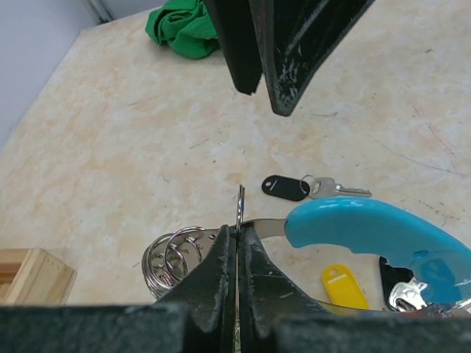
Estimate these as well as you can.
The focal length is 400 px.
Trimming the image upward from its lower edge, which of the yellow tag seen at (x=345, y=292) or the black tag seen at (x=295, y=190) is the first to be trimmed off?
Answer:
The yellow tag.
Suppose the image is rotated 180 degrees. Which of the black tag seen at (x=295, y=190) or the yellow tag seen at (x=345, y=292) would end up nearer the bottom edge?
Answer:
The black tag.
